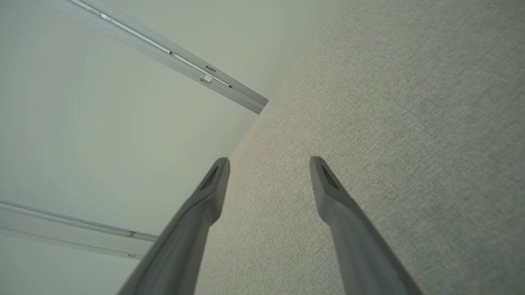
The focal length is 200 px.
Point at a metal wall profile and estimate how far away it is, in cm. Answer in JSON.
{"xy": [92, 11], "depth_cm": 55.5}
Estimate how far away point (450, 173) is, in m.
0.131
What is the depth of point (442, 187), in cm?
13.3
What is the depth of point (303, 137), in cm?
27.2
